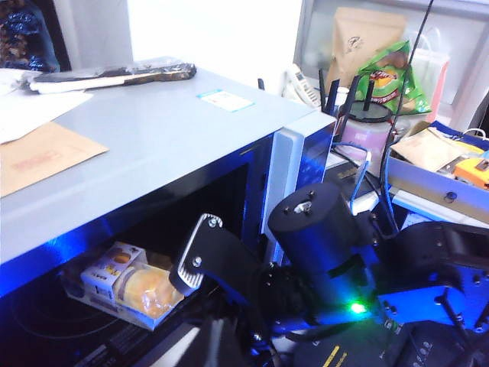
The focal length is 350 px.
gripper tip distance to the brown envelope located at [50, 149]:
26.8cm
